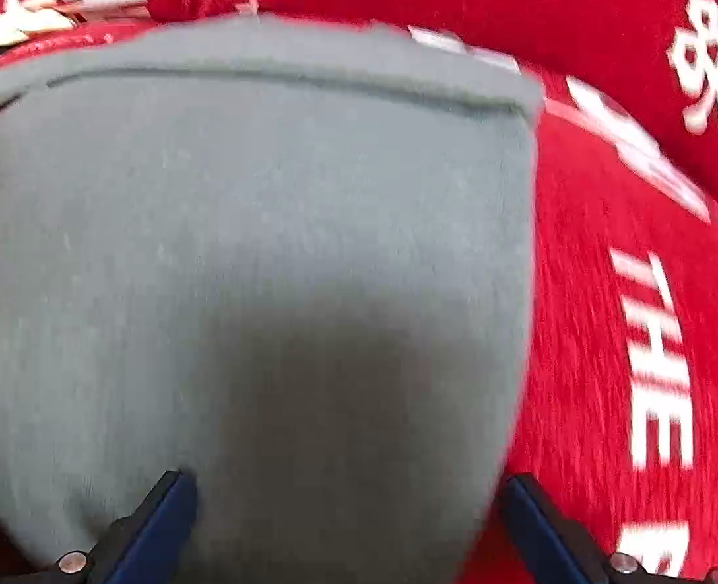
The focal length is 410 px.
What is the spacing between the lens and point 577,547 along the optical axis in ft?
0.209

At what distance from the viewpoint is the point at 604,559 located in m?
0.058

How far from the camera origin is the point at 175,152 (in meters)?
0.157

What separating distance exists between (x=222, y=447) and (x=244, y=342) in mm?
31

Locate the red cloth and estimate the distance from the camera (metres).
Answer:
[687,445], 0.104 metres

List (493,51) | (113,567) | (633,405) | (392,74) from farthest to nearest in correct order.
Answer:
(493,51) → (392,74) → (633,405) → (113,567)

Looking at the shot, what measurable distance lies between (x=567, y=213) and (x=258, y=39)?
0.226 meters

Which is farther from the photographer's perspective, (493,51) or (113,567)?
(493,51)

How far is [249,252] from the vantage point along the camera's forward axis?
129 millimetres

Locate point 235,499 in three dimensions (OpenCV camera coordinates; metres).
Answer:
(-0.032, 0.053, 0.092)

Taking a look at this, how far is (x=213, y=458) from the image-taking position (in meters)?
0.097

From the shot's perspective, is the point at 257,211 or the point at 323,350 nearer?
the point at 323,350

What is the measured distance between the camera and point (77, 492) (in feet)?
0.285

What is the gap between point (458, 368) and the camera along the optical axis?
0.112m

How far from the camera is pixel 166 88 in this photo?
7.57 inches

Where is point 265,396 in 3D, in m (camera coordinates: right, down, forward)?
(-0.026, 0.028, 0.106)

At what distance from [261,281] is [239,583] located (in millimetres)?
88

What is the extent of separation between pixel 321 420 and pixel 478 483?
46 mm
